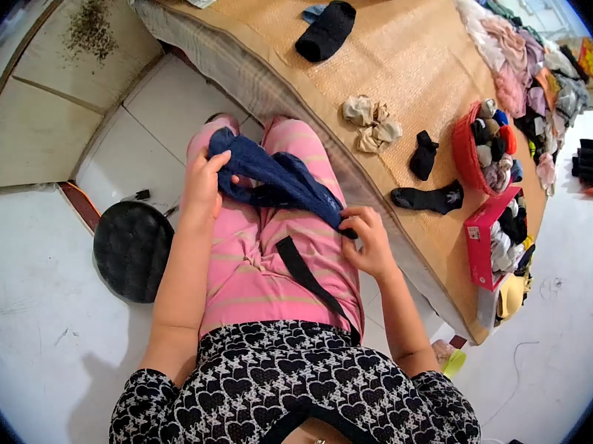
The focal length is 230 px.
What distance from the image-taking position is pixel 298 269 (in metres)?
0.396

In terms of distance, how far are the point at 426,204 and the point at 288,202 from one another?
0.371 metres

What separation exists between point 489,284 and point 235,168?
0.792 meters

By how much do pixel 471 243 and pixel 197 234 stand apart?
28.77 inches

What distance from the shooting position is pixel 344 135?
1.486 feet

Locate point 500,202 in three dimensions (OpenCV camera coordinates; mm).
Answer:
(644, -59, 500)

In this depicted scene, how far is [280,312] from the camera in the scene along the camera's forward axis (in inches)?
12.35

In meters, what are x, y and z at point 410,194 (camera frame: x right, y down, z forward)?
(0.272, -0.064, 0.495)

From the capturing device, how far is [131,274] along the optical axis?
20.96 inches

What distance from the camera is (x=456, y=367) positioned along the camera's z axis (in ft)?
3.283

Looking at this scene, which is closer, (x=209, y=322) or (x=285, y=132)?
(x=209, y=322)

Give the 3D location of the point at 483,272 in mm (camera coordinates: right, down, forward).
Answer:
(595, 163, 534)

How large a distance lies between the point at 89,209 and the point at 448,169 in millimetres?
1325

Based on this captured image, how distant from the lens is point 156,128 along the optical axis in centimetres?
79.8

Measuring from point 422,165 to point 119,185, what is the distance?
1106 millimetres

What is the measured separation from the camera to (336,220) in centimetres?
40.7

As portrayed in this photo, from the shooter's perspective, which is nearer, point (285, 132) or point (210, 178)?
point (210, 178)

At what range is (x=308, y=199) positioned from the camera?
387mm

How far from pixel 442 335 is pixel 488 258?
111.3 centimetres

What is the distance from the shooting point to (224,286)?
1.197 ft
